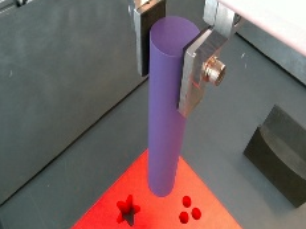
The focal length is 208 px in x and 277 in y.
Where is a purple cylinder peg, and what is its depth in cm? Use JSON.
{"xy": [166, 107], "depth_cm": 15.7}
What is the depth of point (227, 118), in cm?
45.9
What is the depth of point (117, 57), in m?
0.45
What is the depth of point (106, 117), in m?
0.46
